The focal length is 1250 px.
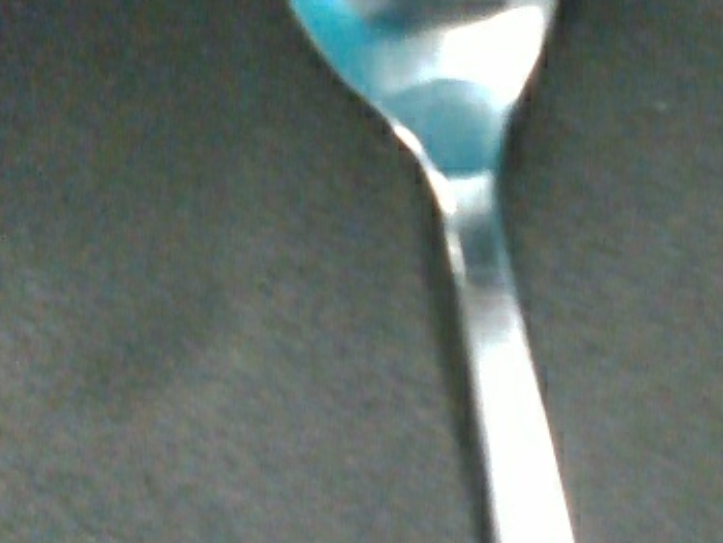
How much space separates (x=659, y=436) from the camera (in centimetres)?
16.9

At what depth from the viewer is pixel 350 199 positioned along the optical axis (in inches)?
6.87

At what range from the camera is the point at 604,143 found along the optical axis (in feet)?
0.561

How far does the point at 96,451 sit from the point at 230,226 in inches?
1.43

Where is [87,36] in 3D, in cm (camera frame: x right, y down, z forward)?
(-3.8, -3.3, 17.8)

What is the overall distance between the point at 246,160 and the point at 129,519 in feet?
0.172

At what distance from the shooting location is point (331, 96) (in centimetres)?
17.5

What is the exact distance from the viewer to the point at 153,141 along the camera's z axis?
6.98 inches

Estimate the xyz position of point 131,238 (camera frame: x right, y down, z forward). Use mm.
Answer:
(-32, -5, 177)

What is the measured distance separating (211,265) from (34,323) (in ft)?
0.085

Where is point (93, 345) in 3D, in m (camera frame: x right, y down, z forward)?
(-0.037, 0.010, 0.178)

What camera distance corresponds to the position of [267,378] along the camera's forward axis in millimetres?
175

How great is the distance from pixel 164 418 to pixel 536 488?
5.2 cm

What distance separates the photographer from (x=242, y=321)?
0.176 metres

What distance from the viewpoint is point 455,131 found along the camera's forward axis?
16.8 centimetres

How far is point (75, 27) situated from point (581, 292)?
79mm

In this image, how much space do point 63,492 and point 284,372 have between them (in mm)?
35

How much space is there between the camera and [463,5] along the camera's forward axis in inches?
6.35
